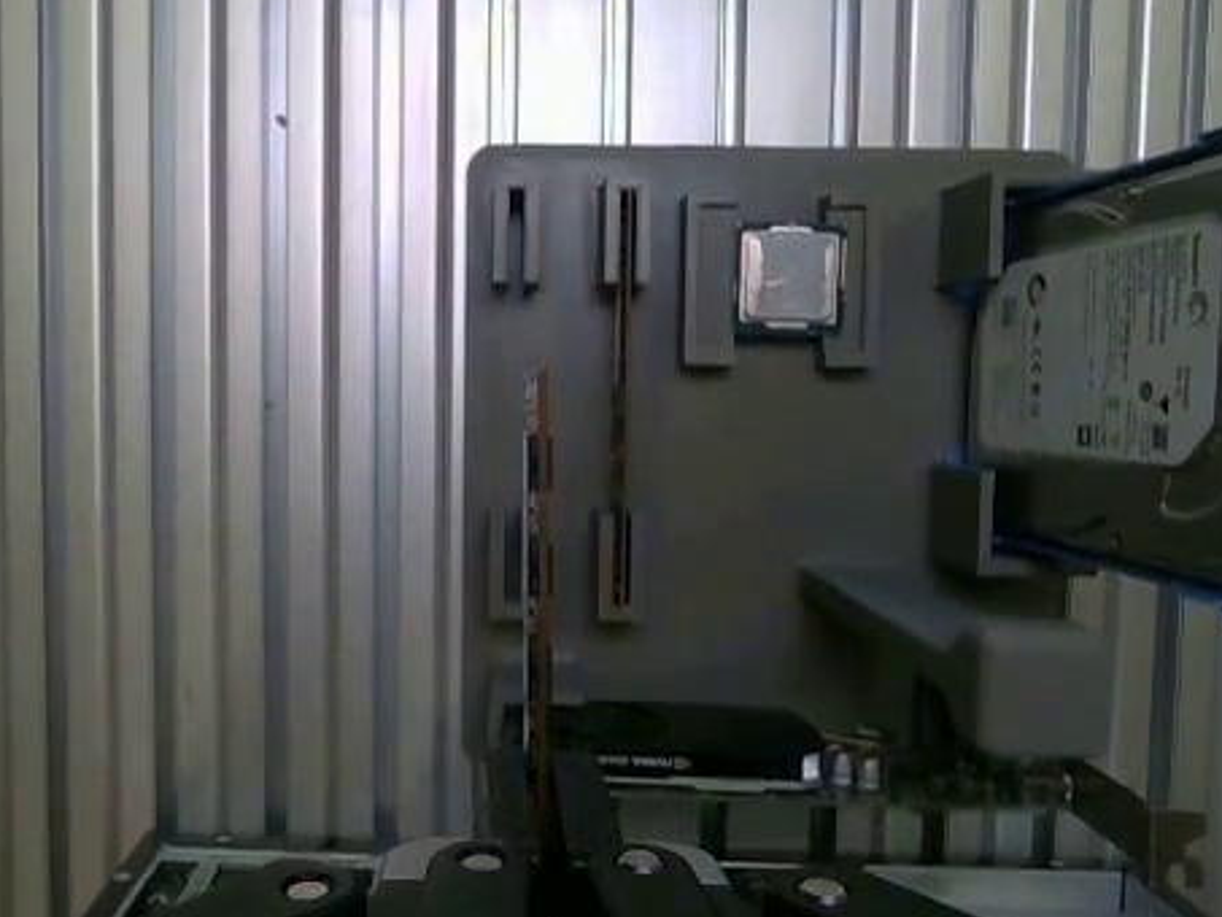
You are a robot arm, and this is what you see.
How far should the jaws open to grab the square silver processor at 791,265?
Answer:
0.034m
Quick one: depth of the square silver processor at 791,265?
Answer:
0.350m
